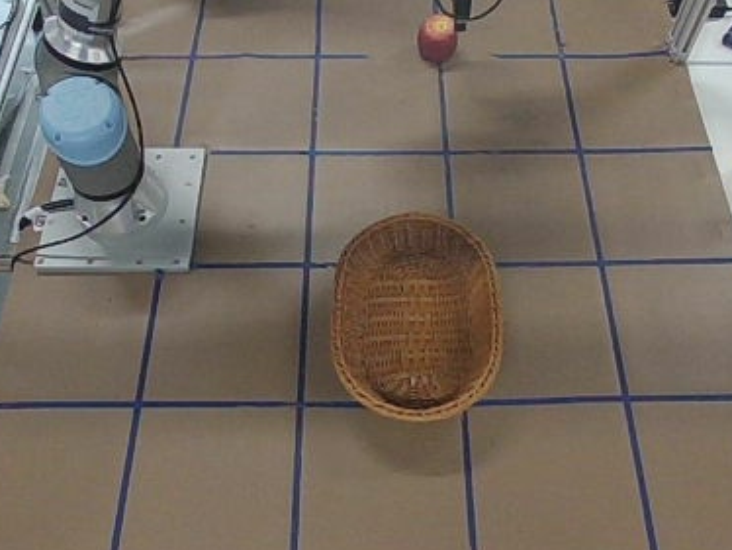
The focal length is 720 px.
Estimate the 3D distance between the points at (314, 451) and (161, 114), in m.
0.72
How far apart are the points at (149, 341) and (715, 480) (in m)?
0.85
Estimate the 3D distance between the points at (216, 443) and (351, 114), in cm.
65.7
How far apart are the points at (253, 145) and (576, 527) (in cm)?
83.5
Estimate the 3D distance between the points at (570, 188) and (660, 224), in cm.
16.0
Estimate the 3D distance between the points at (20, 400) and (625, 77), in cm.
119.8
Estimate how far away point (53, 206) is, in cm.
122.0
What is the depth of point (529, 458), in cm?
102.0
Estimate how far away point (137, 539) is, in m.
0.97
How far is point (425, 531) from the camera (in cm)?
97.2
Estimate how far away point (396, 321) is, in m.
1.11
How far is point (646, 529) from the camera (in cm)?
97.1
